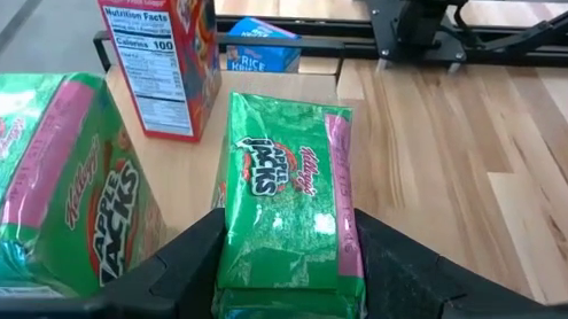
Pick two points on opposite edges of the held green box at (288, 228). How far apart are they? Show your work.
True size ≈ 3.2 cm
Edges: (227, 225), (357, 233)
Size in pixels = √((357 − 227)² + (233 − 225)²) = 130 px
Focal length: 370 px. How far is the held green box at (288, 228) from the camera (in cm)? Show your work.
Depth = focal length × true size / size in pixels = 370 × 3.2 / 130 = 9.1 cm
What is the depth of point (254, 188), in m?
0.095
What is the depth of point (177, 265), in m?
0.069
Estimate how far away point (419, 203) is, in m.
0.415
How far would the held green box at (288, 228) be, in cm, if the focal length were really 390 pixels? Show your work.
Depth = focal length × true size / size in pixels = 390 × 3.2 / 130 = 9.6 cm
